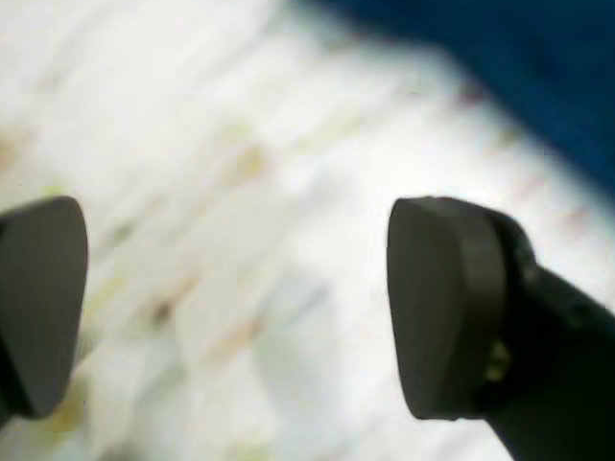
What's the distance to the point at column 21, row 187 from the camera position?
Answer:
The picture puts the point at column 21, row 187 at a depth of 16.0 centimetres.
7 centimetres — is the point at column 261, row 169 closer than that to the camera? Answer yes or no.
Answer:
No
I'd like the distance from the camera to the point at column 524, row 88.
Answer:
The point at column 524, row 88 has a depth from the camera of 17.7 centimetres.
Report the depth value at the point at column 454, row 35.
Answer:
The picture puts the point at column 454, row 35 at a depth of 17.9 centimetres.
